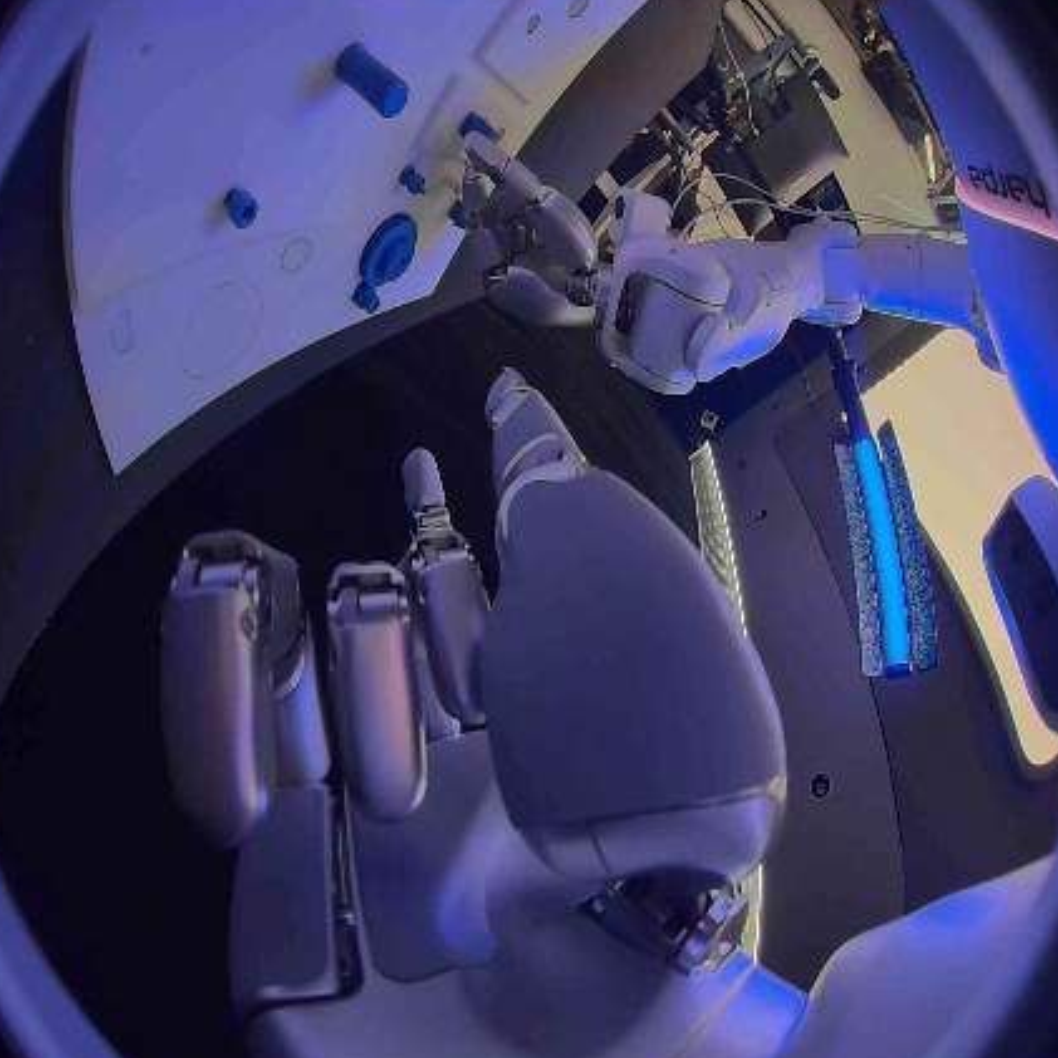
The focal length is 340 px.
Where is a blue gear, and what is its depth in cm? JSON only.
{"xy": [388, 252], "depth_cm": 24.1}
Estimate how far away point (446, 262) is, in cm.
37.6
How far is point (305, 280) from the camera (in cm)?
19.7
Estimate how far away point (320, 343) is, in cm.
29.1
